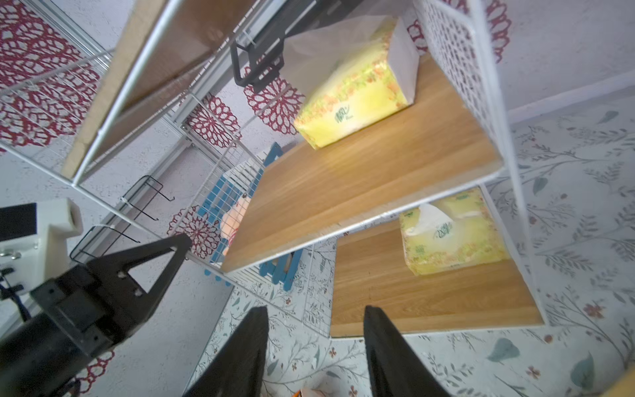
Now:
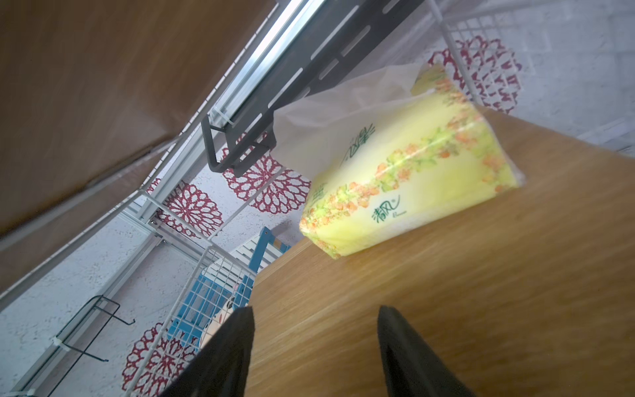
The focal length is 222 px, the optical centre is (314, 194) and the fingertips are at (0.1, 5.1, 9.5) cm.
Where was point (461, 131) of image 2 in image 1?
[377, 67]
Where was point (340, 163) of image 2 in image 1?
[321, 83]
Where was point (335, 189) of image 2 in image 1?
[315, 99]
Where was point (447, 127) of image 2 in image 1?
[372, 64]
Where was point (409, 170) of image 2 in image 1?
[353, 88]
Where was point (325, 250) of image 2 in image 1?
[309, 141]
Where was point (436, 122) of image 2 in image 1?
[369, 60]
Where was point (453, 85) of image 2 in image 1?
[390, 37]
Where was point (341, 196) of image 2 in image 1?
[318, 102]
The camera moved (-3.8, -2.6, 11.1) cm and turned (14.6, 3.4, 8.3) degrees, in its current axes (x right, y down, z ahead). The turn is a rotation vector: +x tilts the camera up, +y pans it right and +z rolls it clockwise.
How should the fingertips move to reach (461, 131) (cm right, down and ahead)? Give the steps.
In image 1: (377, 67)
Lens distortion: small
Without the rotation = (377, 67) rotated by (-14.6, -3.4, -8.3) degrees = (344, 129)
Shift in x = 344 - 461 = -117 px
Pixels from centre = 344 - 314 = 30 px
Depth = (focal length * move right - pixels from centre * move ahead) / shift = (222 * (-3.8) - 30 * 11.1) / (-117) = (-843.6 - 333) / (-117) = -1176.6 / (-117) = 10.1 cm
Right of the camera: about 6.7 cm
Down from the camera: about -2.7 cm
From the fingertips = (right, down, depth) - fingertips = (6.7, -2.7, 10.1) - (0.1, 5.1, 9.5) = (6.6, -7.8, 0.6) cm
Between the fingers? no
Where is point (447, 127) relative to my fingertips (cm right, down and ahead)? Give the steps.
In image 1: (372, 64)
Lens distortion: small
Without the rotation = (372, 64) rotated by (-14.6, -3.4, -8.3) degrees = (340, 127)
Shift in x = 340 - 447 = -107 px
Pixels from centre = 340 - 314 = 26 px
Depth = (focal length * move right - pixels from centre * move ahead) / shift = (222 * (-3.8) - 26 * 11.1) / (-107) = (-843.6 - 288.6) / (-107) = -1132.2 / (-107) = 10.6 cm
Right of the camera: about 6.3 cm
Down from the camera: about -3.0 cm
From the fingertips = (right, down, depth) - fingertips = (6.3, -3.0, 10.6) - (0.1, 5.1, 9.5) = (6.2, -8.1, 1.1) cm
Between the fingers? no
